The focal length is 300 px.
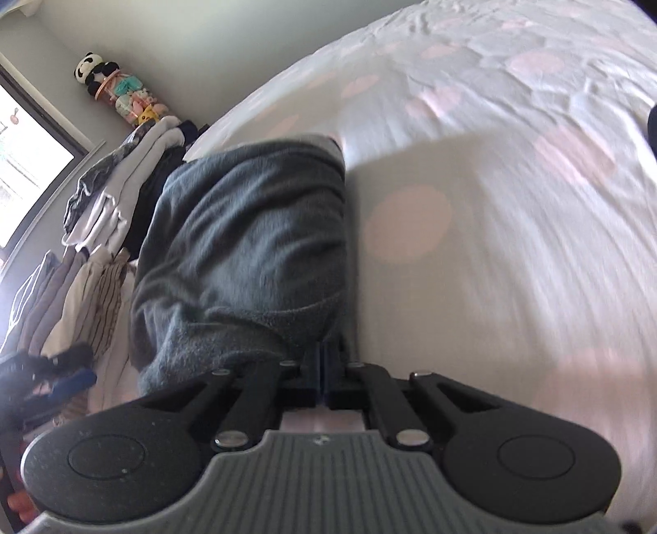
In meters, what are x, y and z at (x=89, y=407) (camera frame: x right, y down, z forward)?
(-0.335, 0.188, 0.314)

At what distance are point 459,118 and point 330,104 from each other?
0.258m

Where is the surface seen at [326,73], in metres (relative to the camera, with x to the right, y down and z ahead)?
(0.007, -0.454, 0.582)

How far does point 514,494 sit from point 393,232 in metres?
0.201

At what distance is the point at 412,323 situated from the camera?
0.574ft

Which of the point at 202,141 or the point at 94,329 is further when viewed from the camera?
the point at 202,141

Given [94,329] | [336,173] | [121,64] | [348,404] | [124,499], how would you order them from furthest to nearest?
[121,64] → [94,329] → [336,173] → [348,404] → [124,499]

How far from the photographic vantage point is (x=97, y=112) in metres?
1.406

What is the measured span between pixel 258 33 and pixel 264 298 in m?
1.909

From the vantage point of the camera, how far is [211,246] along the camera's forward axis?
24.6cm

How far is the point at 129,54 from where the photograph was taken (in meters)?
1.350

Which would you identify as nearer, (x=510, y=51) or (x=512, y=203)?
(x=512, y=203)

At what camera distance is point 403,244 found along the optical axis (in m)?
0.211

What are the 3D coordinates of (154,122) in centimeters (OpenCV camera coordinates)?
(-40.7, -37.0, 59.1)

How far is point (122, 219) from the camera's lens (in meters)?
0.461

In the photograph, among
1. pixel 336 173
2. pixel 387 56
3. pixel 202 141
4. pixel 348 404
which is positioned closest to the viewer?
pixel 348 404

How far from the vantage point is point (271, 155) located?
242mm

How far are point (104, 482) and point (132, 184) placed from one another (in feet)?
1.936

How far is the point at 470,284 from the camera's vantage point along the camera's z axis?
0.165 m

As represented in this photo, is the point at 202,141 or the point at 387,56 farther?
the point at 202,141

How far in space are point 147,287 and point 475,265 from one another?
27.8 cm

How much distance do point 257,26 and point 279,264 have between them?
1.896 meters

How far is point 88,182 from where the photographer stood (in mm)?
408
